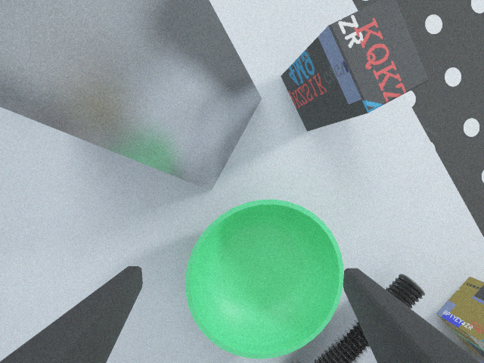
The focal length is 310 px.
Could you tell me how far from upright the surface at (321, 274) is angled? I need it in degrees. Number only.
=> 34
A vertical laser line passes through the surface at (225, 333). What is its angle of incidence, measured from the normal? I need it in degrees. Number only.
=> 67
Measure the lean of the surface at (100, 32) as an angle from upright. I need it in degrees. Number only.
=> 29
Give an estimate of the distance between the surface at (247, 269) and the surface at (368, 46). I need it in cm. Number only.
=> 15.1
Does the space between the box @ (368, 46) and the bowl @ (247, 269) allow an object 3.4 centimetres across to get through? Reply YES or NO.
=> YES
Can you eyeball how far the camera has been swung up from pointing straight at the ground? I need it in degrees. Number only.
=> 9
